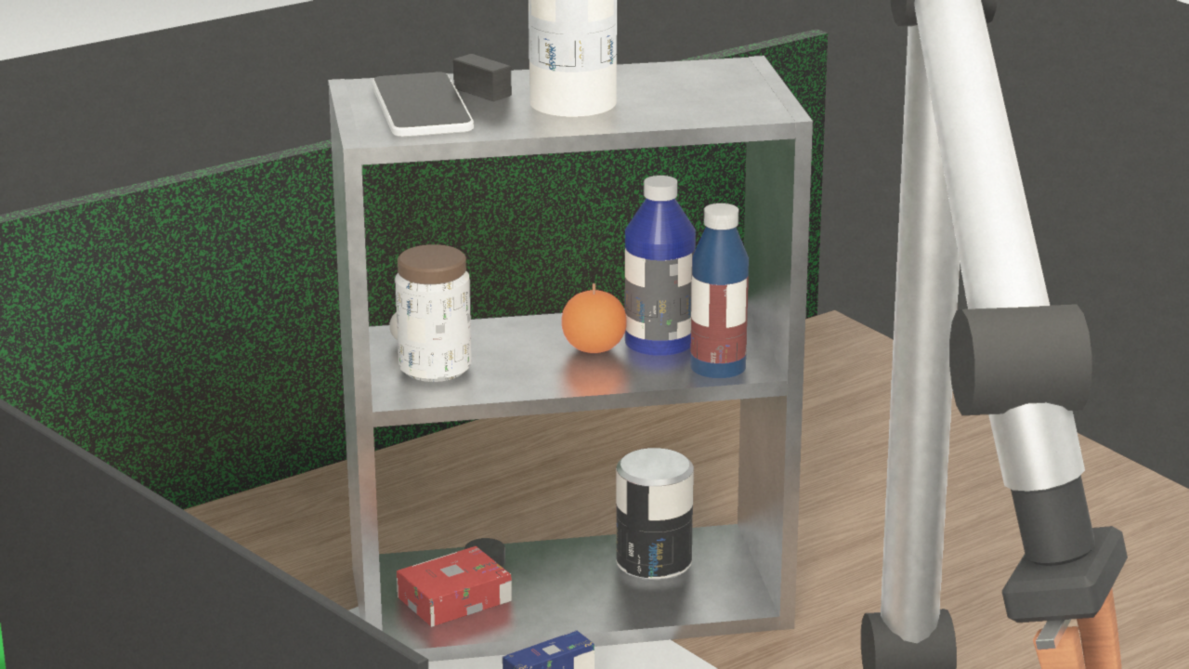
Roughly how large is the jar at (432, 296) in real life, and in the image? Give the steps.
Real size ≈ 12.2 cm
Edge pixels: (431, 244), (435, 381)
Apparent size = √((435 − 431)² + (381 − 244)²) = 137 px
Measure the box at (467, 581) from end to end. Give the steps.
Real size ≈ 9.9 cm
Edge pixels: (404, 601), (504, 570)
Apparent size = √((504 − 404)² + (601 − 570)²) = 105 px
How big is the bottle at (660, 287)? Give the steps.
Real size ≈ 16.7 cm
Edge pixels: (660, 176), (660, 355)
Apparent size = 355 − 176 = 179 px
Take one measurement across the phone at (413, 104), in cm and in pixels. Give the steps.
Real size ≈ 7.0 cm
Edge pixels: (381, 107), (461, 101)
Apparent size = √((461 − 381)² + (107 − 101)²) = 80 px
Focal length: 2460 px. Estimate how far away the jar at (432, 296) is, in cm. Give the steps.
Depth = focal length × real size ÷ apparent size = 2460 × 12.2 ÷ 137 = 219.1 cm
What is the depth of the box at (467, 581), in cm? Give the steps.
Depth = focal length × real size ÷ apparent size = 2460 × 9.9 ÷ 105 = 231.9 cm
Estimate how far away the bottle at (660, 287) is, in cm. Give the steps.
Depth = focal length × real size ÷ apparent size = 2460 × 16.7 ÷ 179 = 229.5 cm
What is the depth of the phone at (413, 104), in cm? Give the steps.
Depth = focal length × real size ÷ apparent size = 2460 × 7.0 ÷ 80 = 215.2 cm
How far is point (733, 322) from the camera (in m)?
2.202
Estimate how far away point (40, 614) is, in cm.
181.1
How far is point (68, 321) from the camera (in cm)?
244.5
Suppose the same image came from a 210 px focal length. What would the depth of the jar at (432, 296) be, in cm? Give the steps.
Depth = focal length × real size ÷ apparent size = 210 × 12.2 ÷ 137 = 18.7 cm
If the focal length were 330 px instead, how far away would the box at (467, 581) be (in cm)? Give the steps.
Depth = focal length × real size ÷ apparent size = 330 × 9.9 ÷ 105 = 31.1 cm
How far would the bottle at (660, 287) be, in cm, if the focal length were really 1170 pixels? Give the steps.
Depth = focal length × real size ÷ apparent size = 1170 × 16.7 ÷ 179 = 109.2 cm
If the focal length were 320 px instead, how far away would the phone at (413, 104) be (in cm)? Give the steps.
Depth = focal length × real size ÷ apparent size = 320 × 7.0 ÷ 80 = 28.0 cm
